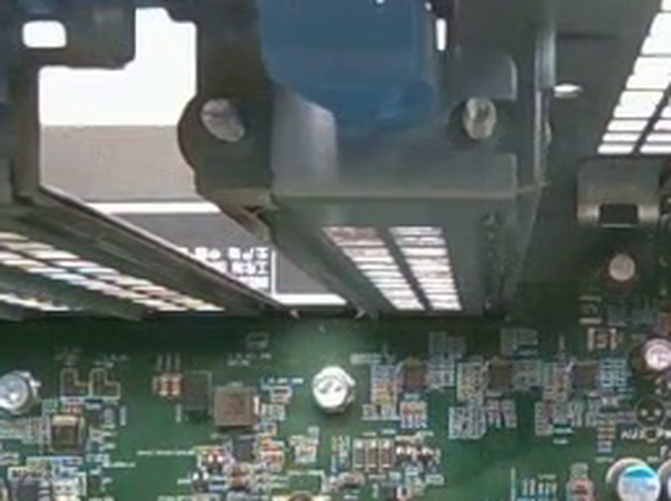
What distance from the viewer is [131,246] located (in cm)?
11.7

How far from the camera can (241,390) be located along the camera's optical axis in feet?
0.64

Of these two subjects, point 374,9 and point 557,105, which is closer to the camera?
point 374,9

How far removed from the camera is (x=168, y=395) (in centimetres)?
19.7

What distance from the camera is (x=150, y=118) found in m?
0.21

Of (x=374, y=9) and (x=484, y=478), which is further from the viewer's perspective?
(x=484, y=478)

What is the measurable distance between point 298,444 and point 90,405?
0.130 feet

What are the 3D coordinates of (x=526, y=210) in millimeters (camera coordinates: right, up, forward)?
(17, 4, 93)

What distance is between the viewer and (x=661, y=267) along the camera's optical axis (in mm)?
183

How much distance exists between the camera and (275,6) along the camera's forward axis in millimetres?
75

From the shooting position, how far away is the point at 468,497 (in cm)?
18.6

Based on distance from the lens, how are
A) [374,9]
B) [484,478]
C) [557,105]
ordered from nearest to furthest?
[374,9] < [557,105] < [484,478]

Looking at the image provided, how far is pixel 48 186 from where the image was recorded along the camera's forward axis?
3.68 inches

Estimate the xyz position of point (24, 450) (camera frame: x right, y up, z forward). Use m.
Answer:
(-0.057, -0.038, 0.200)

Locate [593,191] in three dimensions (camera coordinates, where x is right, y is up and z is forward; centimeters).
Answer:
(4.1, 1.0, 16.3)

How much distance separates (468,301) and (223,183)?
3.33 inches

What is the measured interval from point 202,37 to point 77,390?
0.13m

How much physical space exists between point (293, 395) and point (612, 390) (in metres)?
0.06

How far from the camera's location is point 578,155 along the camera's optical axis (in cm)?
15.1

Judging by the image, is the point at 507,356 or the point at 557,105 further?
the point at 507,356

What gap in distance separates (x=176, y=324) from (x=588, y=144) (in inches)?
3.48

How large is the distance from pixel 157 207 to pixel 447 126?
0.12 metres

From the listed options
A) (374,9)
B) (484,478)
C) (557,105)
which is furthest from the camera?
(484,478)
